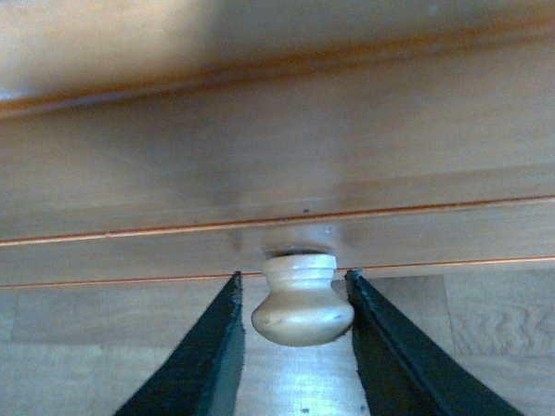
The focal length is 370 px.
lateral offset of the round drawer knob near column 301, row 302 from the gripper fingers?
right 0.2 centimetres
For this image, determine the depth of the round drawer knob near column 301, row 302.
8.6 centimetres
